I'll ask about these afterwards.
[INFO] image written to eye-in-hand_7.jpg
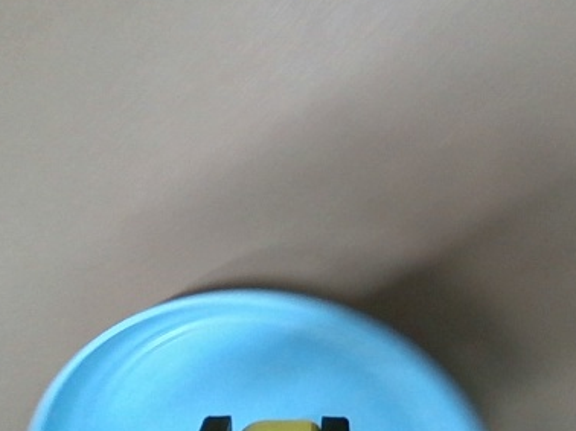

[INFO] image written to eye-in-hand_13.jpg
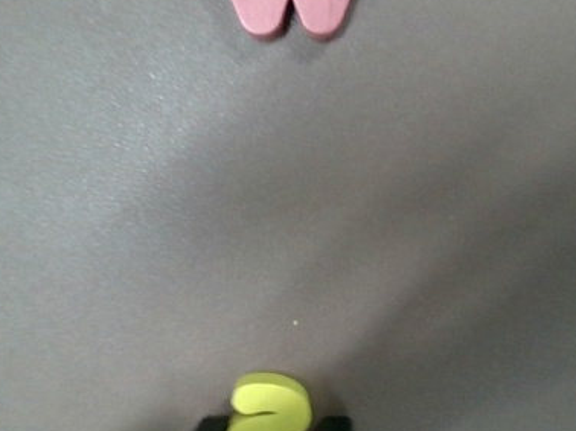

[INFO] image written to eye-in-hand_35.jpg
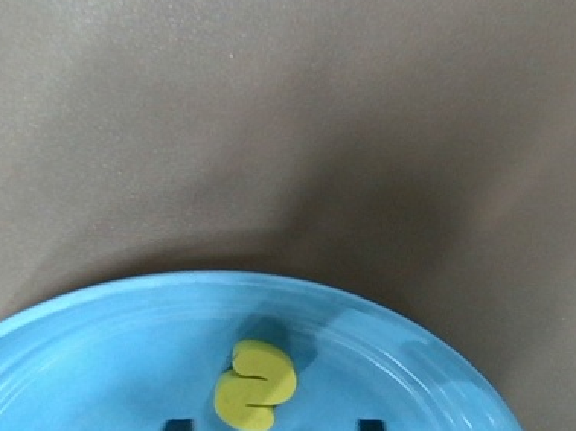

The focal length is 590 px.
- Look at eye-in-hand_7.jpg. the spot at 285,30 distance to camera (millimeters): 220
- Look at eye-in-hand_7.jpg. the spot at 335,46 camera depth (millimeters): 219
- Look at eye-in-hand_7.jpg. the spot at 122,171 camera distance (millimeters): 240
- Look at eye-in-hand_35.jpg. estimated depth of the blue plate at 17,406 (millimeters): 162
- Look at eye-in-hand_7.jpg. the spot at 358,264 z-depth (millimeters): 236
